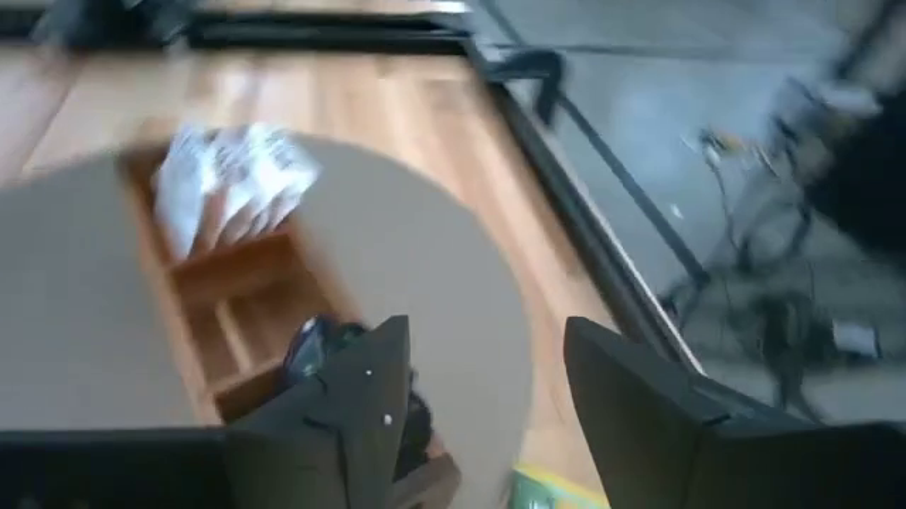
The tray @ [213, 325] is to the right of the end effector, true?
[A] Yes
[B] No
[B] No
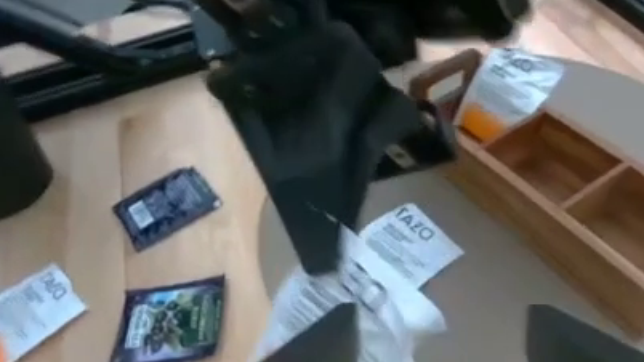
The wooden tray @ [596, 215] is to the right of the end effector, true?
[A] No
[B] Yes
[B] Yes
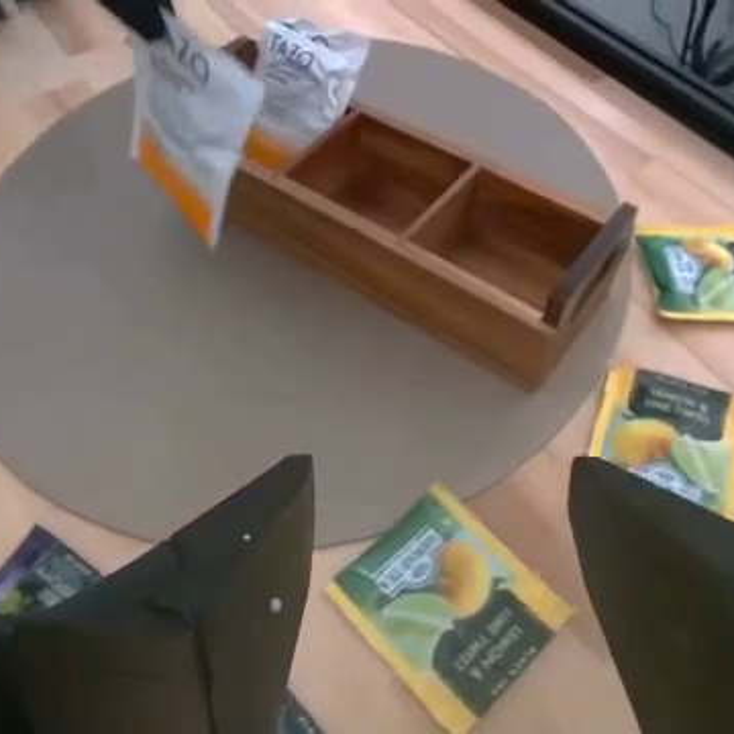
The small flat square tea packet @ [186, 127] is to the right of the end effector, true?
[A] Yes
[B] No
[B] No
